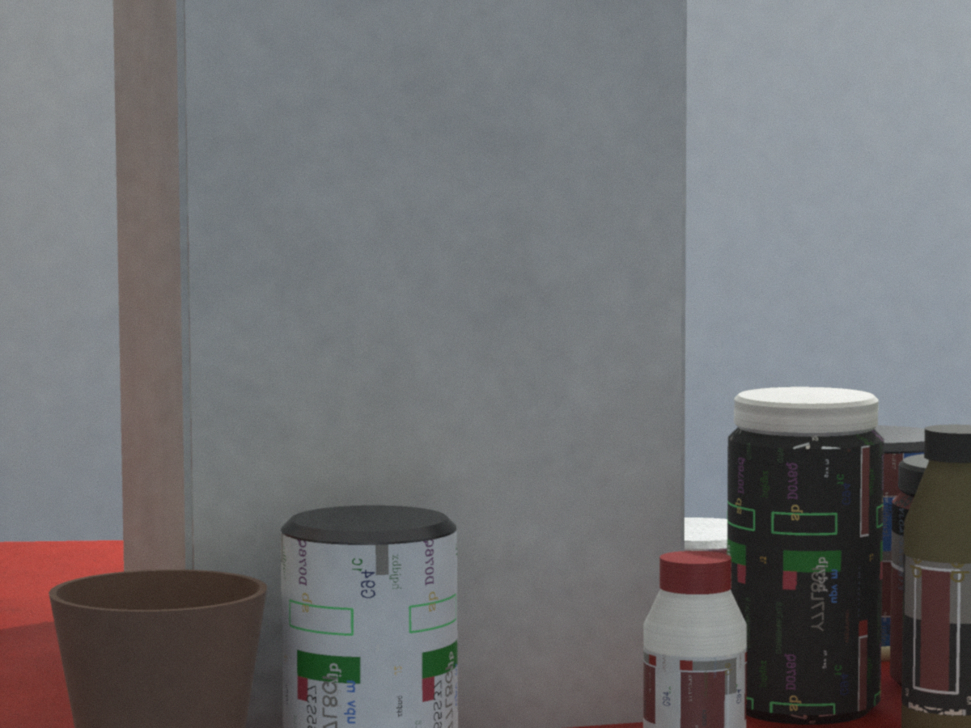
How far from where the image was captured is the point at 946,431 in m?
1.162

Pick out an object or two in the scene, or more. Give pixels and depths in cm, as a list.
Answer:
- jar [807,551]: 119.1 cm

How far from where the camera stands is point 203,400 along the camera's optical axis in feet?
3.750

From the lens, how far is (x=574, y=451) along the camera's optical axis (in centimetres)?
119.0

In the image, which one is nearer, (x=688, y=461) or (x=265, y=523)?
(x=265, y=523)

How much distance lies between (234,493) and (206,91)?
0.174 meters

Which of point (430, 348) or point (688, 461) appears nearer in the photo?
point (430, 348)

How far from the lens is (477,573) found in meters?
1.184

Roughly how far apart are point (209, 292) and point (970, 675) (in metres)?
0.371

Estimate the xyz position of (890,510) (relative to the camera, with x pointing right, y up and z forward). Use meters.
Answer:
(0.204, -0.074, 1.333)

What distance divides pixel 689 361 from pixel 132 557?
11.135ft

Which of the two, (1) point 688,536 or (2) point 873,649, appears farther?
(1) point 688,536

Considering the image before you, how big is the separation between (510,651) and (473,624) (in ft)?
0.072

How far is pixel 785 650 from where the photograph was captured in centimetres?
119.9

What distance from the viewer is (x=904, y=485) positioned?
49.52 inches

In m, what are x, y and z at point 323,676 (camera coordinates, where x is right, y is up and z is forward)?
(-0.067, -0.129, 1.088)

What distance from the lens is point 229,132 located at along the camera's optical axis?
1134 millimetres

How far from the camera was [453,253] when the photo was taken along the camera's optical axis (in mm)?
1166
